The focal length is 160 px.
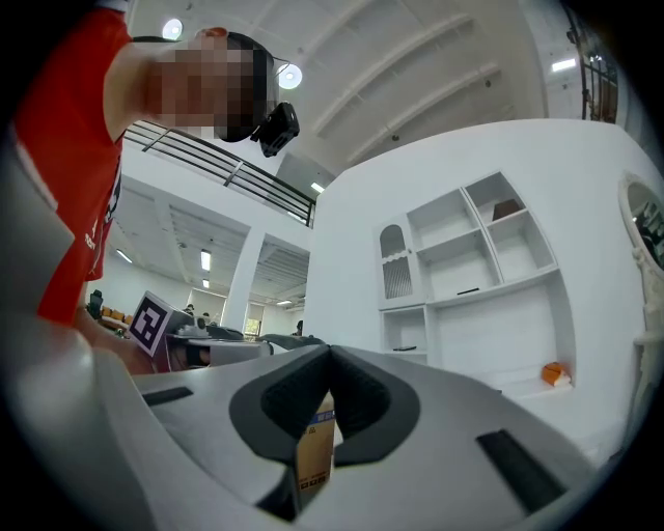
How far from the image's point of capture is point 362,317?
1243 millimetres

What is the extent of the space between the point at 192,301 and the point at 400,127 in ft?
26.21

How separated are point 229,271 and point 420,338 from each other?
153.19 inches

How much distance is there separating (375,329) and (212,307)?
5.63 metres

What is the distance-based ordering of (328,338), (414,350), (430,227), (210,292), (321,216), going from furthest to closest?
(210,292)
(321,216)
(328,338)
(430,227)
(414,350)

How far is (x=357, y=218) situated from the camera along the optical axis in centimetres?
172.2

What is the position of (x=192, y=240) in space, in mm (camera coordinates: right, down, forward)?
(-2564, -438, 2250)

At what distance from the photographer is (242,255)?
161.2 cm

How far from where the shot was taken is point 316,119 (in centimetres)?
306.9

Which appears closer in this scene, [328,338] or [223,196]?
[328,338]

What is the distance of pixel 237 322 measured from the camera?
1377 millimetres

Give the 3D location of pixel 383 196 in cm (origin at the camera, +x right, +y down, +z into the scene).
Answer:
(51.6, -70.9, 152.1)

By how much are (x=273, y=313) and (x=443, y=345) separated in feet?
19.58

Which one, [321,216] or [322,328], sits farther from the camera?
[321,216]

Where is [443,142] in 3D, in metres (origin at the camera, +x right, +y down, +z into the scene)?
(1.082, -1.204, 1.121)

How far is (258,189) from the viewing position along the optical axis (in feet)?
7.55

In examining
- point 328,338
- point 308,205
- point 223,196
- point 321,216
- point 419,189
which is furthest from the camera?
point 308,205

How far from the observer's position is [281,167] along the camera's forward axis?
307.8cm

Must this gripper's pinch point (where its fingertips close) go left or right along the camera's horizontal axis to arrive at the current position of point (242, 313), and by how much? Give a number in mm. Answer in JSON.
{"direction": "left", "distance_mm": 934}

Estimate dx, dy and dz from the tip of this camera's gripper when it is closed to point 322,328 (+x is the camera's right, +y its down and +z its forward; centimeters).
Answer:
(-11.6, 61.7, 145.5)

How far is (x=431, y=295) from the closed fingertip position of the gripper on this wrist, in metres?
0.93

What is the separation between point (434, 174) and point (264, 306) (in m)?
6.20

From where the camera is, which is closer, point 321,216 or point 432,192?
point 432,192

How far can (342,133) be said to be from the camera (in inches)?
129.88

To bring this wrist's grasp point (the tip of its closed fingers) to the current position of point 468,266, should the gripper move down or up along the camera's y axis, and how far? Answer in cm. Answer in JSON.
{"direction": "up", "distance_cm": 4.2}

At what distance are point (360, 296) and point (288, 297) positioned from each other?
402.1 centimetres

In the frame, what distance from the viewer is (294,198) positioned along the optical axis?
259.8cm
